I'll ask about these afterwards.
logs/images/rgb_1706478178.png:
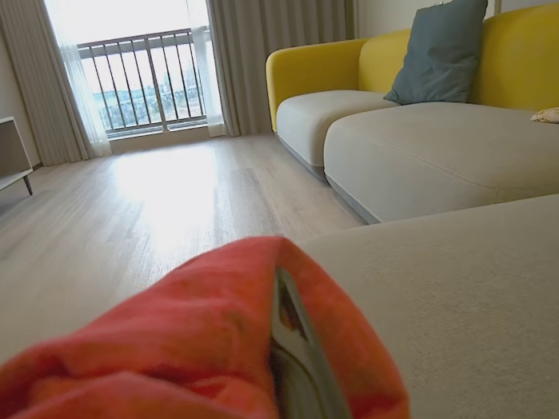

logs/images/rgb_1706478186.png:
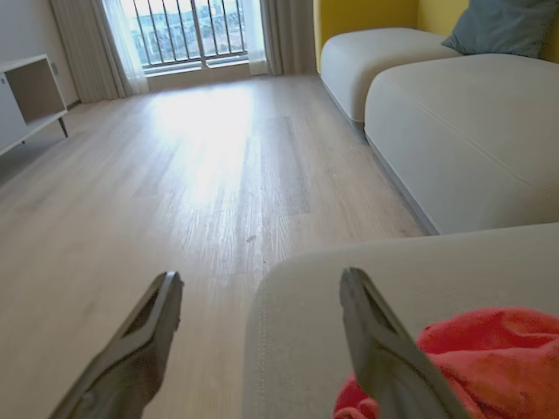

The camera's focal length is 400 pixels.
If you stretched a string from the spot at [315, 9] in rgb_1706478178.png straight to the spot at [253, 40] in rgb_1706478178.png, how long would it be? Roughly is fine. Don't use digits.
fifty-eight centimetres

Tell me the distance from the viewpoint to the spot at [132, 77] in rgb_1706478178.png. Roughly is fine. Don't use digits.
three hundred forty-five centimetres

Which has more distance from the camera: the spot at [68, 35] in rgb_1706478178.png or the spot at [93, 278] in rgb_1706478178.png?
the spot at [68, 35] in rgb_1706478178.png

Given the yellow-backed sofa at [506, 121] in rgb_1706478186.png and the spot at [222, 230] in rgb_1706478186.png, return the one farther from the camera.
the spot at [222, 230] in rgb_1706478186.png

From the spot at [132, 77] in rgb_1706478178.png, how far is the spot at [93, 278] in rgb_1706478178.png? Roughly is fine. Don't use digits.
two hundred sixty-five centimetres

